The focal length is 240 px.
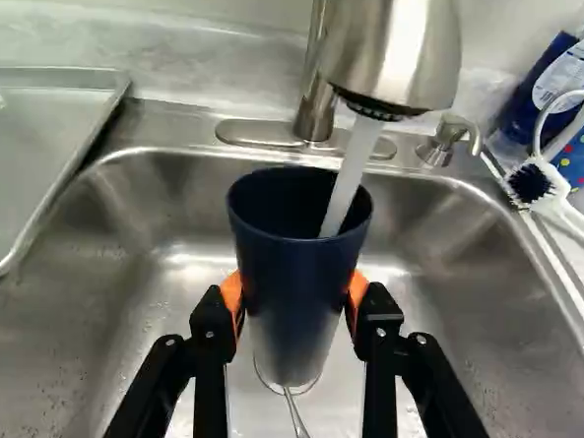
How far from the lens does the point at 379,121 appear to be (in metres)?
0.096

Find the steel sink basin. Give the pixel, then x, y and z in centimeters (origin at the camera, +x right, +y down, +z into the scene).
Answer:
(97, 281), at (-22.7, 7.4, 27.0)

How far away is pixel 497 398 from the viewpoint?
280 mm

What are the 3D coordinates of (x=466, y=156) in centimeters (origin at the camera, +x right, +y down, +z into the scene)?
(27.7, -10.0, 37.4)

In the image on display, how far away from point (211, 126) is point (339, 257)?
0.993 ft

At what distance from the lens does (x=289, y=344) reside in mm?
148

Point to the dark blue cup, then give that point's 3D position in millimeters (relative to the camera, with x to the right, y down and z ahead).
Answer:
(298, 266), at (3, 22, 105)

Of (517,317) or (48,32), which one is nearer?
(517,317)

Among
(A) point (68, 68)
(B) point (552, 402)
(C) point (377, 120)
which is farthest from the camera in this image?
(A) point (68, 68)

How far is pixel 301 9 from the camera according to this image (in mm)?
314

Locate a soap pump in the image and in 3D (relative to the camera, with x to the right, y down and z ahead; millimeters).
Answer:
(446,142), at (217, -107, 332)

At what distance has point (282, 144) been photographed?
1.052 feet

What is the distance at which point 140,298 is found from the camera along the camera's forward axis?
1.162 ft

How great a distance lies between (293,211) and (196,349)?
105 mm

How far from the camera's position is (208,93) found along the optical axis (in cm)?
36.3

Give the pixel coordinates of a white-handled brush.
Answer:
(535, 182)

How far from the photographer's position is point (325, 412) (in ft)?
1.056

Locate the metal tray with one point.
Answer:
(37, 162)

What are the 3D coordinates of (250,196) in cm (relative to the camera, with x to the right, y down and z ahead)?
(-2.6, -1.4, 15.1)

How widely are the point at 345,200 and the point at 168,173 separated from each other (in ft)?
0.895

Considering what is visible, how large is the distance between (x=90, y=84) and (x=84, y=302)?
29.9cm

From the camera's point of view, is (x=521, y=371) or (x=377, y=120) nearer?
(x=377, y=120)
